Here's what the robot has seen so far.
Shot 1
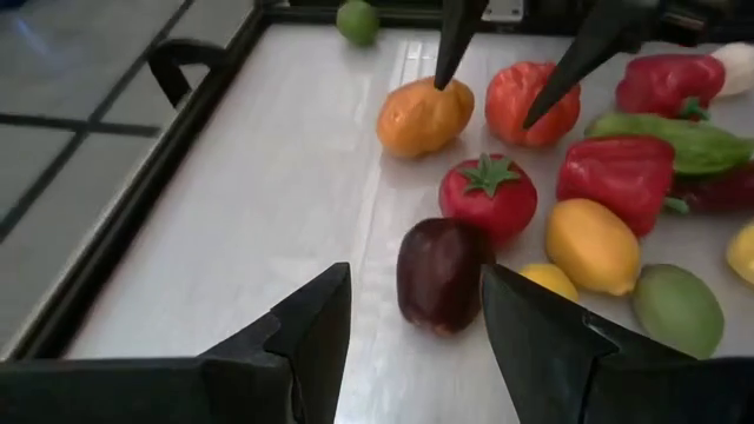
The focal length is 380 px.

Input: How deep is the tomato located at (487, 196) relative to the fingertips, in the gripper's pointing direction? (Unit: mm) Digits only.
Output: 150
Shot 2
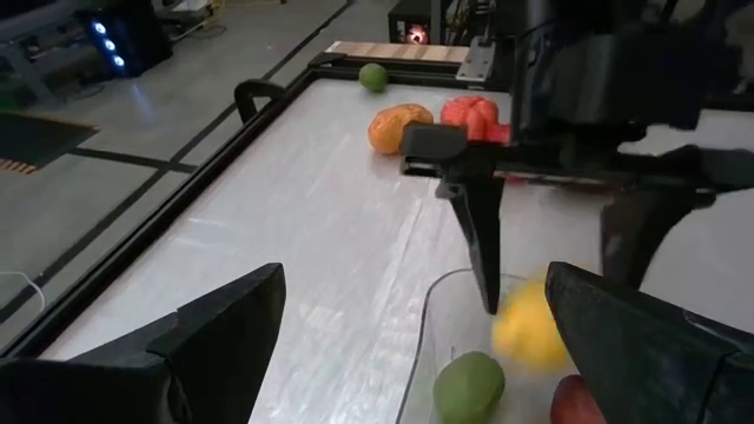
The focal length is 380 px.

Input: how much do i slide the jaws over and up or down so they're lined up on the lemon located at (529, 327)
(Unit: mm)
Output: 66 right, 65 down
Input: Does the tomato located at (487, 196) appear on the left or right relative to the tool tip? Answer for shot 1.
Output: right
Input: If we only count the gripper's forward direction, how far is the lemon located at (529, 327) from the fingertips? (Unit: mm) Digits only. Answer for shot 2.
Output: 67
